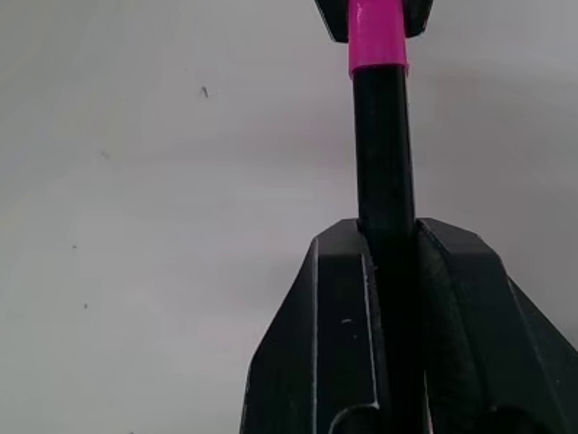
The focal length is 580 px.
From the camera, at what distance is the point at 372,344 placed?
63mm

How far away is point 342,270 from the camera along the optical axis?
0.242ft

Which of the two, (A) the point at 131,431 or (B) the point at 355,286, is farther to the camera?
(A) the point at 131,431

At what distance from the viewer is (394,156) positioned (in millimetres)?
93

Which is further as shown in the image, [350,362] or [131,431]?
[131,431]

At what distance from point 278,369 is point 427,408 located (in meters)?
0.029

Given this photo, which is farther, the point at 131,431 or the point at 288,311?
the point at 131,431

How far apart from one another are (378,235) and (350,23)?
3.9 centimetres

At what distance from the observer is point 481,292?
69mm

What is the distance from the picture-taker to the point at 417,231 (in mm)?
92

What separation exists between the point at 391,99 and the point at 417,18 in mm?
20

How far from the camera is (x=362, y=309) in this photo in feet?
0.219

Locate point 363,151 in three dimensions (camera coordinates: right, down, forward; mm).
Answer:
(12, -11, 94)

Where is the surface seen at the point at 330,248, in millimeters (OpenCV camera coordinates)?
(6, 4, 81)

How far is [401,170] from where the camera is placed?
0.304 ft

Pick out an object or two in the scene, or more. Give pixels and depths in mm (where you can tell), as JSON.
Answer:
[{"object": "pale worktop", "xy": [64, 148]}, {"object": "black marker", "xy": [382, 157], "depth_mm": 93}]

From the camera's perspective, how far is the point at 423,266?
86 mm
